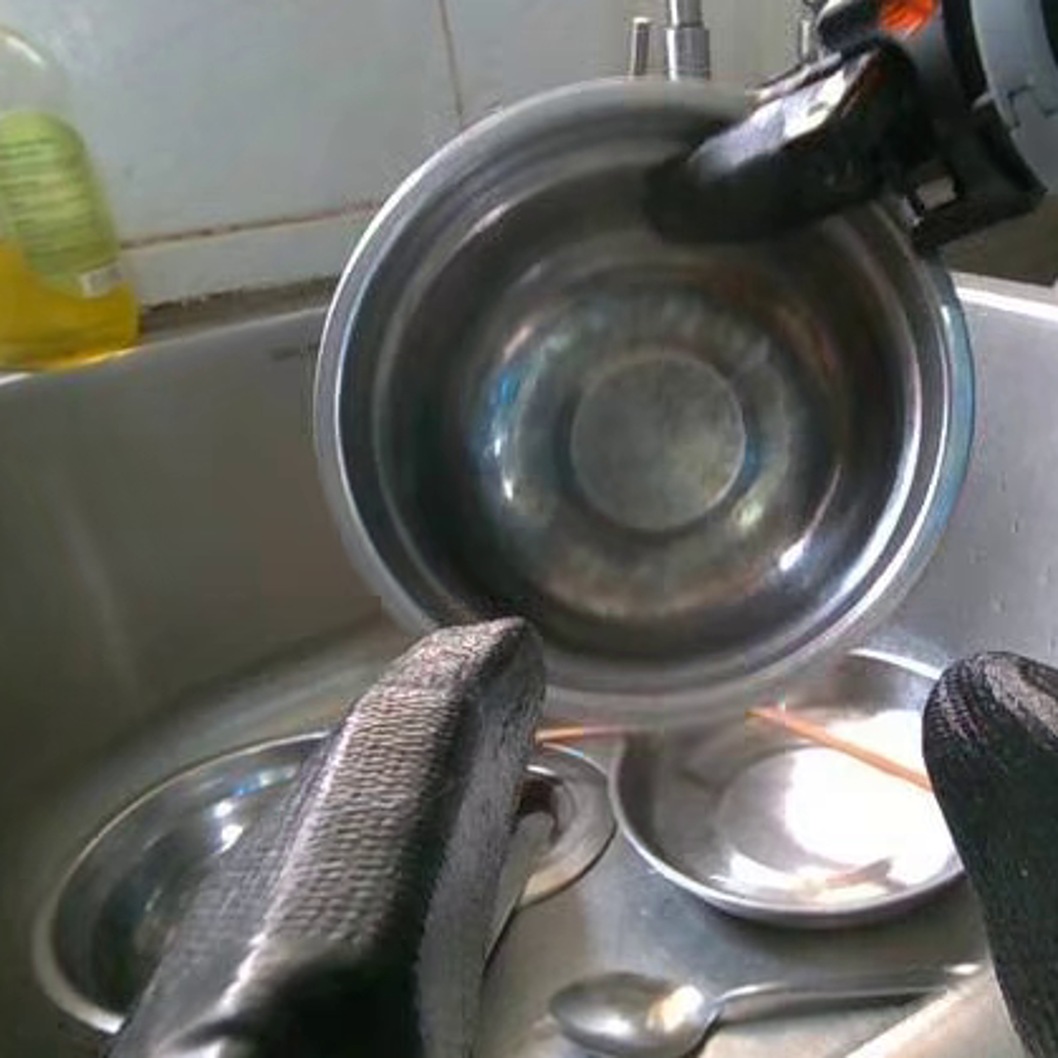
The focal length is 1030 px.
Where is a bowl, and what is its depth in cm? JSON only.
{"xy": [652, 430], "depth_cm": 30.3}
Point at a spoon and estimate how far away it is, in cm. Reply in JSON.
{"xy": [670, 1008], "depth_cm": 35.4}
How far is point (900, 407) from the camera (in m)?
0.283
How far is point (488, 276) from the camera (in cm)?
27.6
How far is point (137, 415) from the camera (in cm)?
45.6
